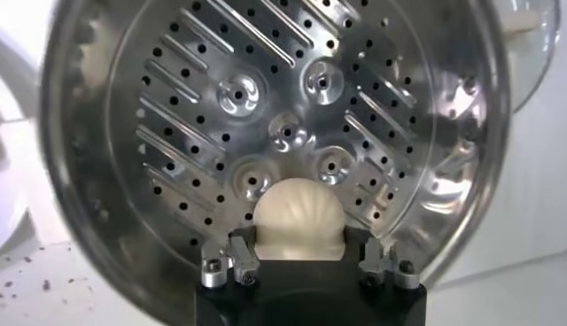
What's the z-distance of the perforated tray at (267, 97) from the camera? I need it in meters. 0.236
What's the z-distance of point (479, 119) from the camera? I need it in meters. 0.218
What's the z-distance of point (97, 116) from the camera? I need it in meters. 0.193
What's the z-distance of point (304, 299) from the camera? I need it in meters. 0.130
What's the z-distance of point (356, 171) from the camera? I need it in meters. 0.261
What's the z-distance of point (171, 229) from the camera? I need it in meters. 0.231
